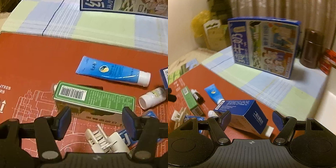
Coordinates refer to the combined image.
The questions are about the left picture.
ok so the red cardboard sheet seen at (20, 68) and the green box seen at (95, 99), which one is further away from the camera in this shot
Answer: Of the red cardboard sheet seen at (20, 68) and the green box seen at (95, 99), the more distant from the viewpoint is the red cardboard sheet.
Of the blue tube seen at (112, 73) and the table seen at (50, 6), which one is farther from the camera?
Answer: For the table seen at (50, 6) versus the blue tube seen at (112, 73), the deeper object is the table.
Estimate the physical length of the blue tube seen at (112, 73) from the picture. I need it in millimetres. A rough figure will do.
Answer: At full length, the blue tube seen at (112, 73) measures close to 140 millimeters.
